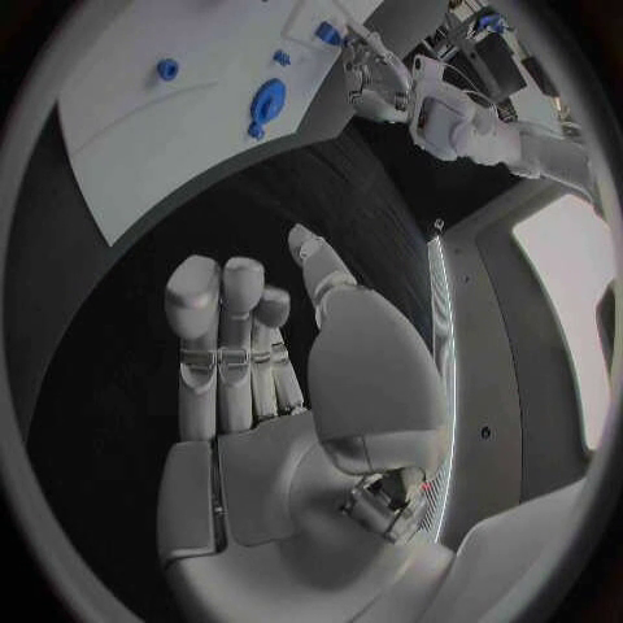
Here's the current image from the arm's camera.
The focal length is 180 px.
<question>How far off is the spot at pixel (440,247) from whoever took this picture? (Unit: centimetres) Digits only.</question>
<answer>229.0</answer>
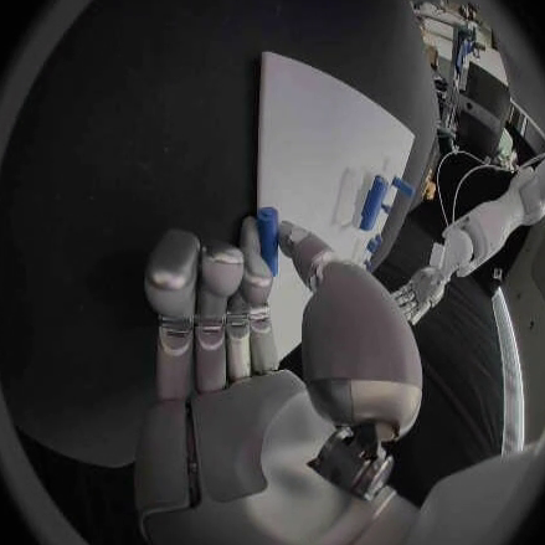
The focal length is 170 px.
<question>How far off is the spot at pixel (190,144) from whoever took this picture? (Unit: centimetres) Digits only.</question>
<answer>7.8</answer>
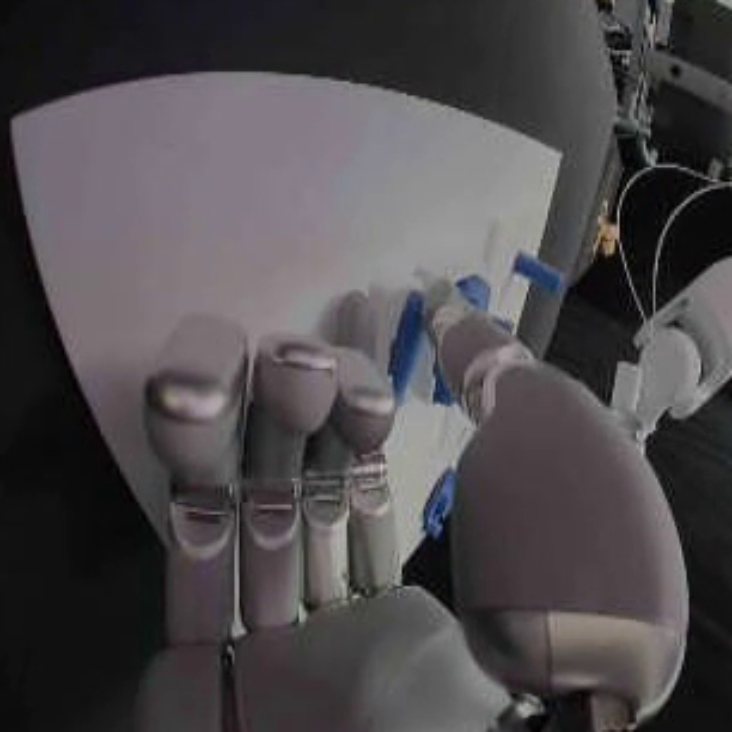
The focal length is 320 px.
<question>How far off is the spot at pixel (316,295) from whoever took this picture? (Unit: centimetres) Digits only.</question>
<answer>12.8</answer>
